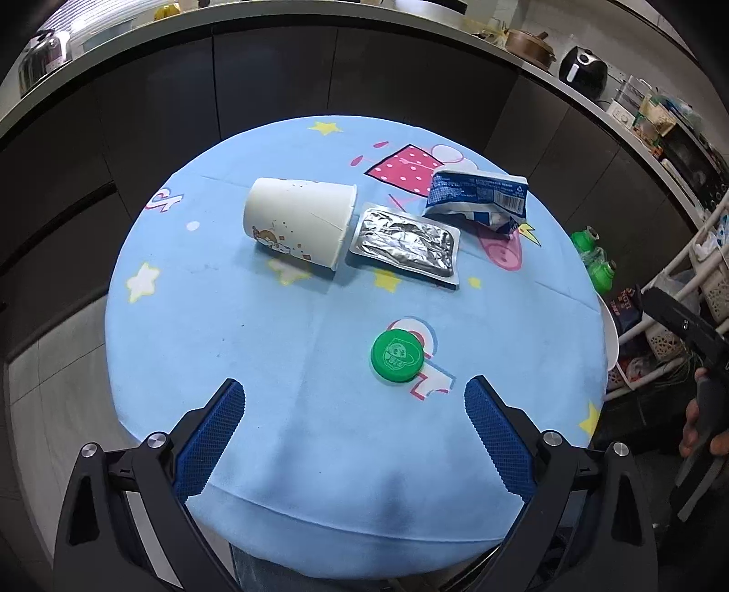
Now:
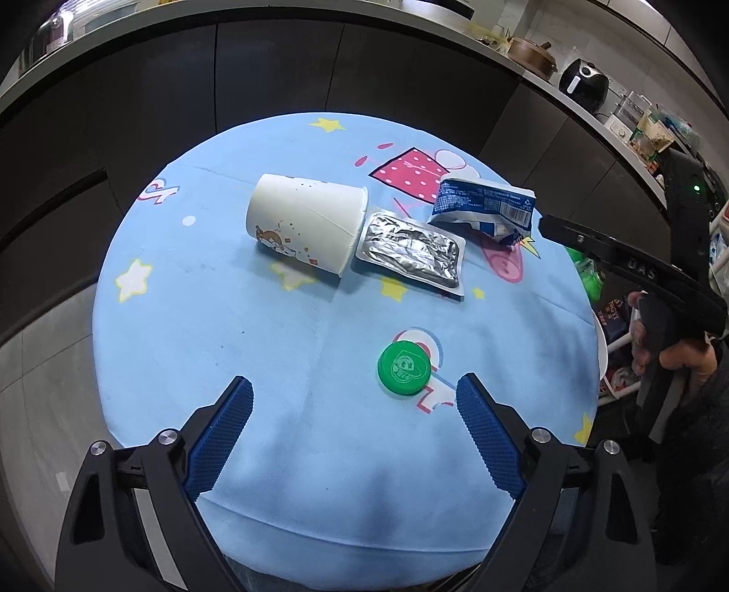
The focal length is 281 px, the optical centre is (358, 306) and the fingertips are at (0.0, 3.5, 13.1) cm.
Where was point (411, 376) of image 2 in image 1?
[404, 363]
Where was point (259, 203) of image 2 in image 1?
[254, 205]
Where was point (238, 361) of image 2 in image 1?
[238, 352]
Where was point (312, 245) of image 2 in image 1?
[304, 241]
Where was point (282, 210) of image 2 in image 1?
[275, 210]
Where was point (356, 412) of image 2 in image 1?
[349, 398]
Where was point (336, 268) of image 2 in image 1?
[328, 262]
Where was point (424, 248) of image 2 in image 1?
[417, 240]
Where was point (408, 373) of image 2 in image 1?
[400, 360]
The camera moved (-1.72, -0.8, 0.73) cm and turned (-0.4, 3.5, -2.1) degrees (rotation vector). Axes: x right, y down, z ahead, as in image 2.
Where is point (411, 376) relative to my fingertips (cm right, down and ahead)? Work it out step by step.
Match in image 1: (404, 363)
Lens distortion: small
With the camera's turn undone = (404, 363) rotated by (0.4, -3.5, 2.1) degrees = (384, 362)
Parallax in x = 384 - 411 = -27 px
Pixels from centre = 384 - 358 = 26 px
Depth = (focal length * move right - pixels from centre * move ahead) / parallax = (281 * (-1.72) - 26 * 0.73) / (-27) = (-483.32 - 18.98) / (-27) = -502.3 / (-27) = 18.6 cm
Right of the camera ~ 3.7 cm
Down from the camera ~ 4.8 cm
From the fingertips = (right, down, depth) - fingertips = (3.7, 4.8, 18.6) - (0.0, 3.5, 13.1) = (3.7, 1.3, 5.5) cm
Would closing now pinch that exact spot? no
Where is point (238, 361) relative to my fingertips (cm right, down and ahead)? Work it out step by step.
Match in image 1: (238, 352)
Lens distortion: small
With the camera's turn undone = (238, 352) rotated by (0.4, -3.5, 2.1) degrees = (216, 346)
Parallax in x = 216 - 238 = -22 px
Pixels from centre = 216 - 358 = -142 px
Depth = (focal length * move right - pixels from centre * move ahead) / parallax = (281 * (-1.72) - (-142) * 0.73) / (-22) = (-483.32 - (-103.66)) / (-22) = -379.66 / (-22) = 17.3 cm
Right of the camera ~ -8.0 cm
Down from the camera ~ 3.7 cm
From the fingertips = (right, down, depth) - fingertips = (-8.0, 3.7, 17.3) - (0.0, 3.5, 13.1) = (-8.0, 0.2, 4.2) cm
Would closing now pinch that exact spot? no
